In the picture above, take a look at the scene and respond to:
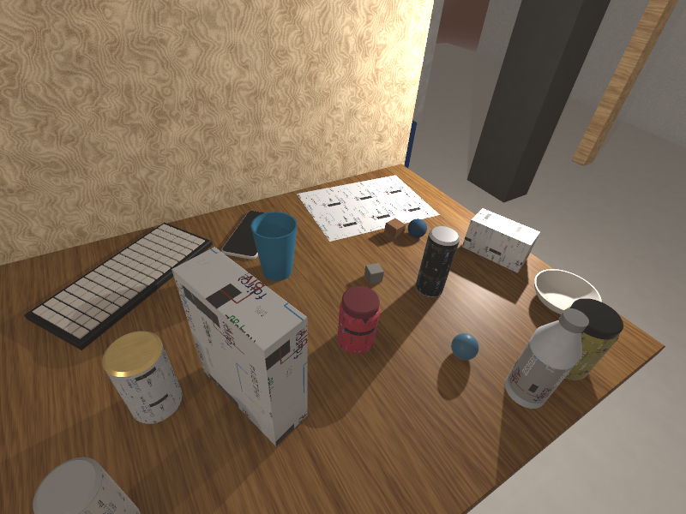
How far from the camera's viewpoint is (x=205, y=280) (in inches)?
16.91

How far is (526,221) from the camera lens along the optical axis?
87.80 inches

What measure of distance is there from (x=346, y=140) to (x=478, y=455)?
0.75 metres

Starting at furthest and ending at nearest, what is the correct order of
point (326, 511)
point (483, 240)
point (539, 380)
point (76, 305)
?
point (483, 240)
point (76, 305)
point (539, 380)
point (326, 511)

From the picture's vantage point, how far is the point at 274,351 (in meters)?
0.38

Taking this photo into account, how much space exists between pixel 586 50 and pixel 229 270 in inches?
88.57

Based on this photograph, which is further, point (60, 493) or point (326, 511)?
point (326, 511)

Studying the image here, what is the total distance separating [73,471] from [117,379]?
0.11m

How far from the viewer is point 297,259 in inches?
30.99

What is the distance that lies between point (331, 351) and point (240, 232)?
14.07 inches

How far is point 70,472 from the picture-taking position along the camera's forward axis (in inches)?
13.63

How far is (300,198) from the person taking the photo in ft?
3.16

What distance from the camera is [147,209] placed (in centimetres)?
80.9

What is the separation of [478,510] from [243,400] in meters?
0.95

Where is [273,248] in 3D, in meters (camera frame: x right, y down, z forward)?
(-0.123, -0.014, 0.670)

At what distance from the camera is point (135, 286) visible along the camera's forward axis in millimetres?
680

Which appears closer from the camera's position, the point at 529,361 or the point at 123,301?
the point at 529,361

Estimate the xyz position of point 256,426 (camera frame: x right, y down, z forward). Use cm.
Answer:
(-11.7, 23.0, 52.0)

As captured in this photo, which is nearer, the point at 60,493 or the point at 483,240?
the point at 60,493

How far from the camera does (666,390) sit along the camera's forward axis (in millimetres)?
1425

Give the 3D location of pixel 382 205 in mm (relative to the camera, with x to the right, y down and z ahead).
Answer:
(100, -130, 961)

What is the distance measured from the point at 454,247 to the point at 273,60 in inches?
20.30

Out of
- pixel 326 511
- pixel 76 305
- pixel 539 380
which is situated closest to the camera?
pixel 326 511
